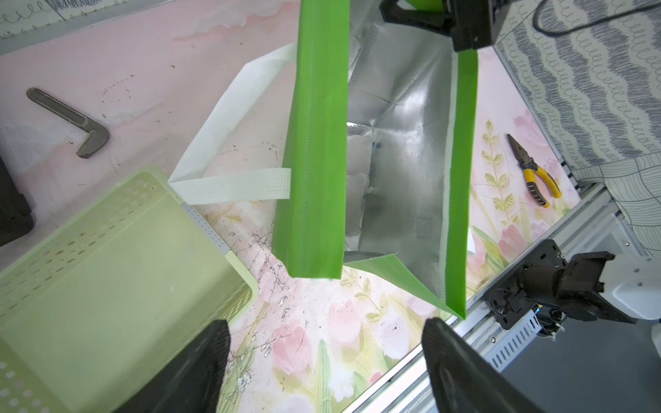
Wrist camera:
> Would you say the pale green basket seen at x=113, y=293 is less than 30 centimetres from the gripper's fingertips?
(1) Yes
(2) No
2
> Sideways and up-down adjustment to point the claw at the white strap handle?
(1) right 4.9 centimetres, up 1.6 centimetres
(2) left 4.9 centimetres, up 1.6 centimetres
2
> What is the forward (approach-axis) distance from the jaw tips to the white strap handle?
(1) 10.9 centimetres
(2) 17.2 centimetres
1
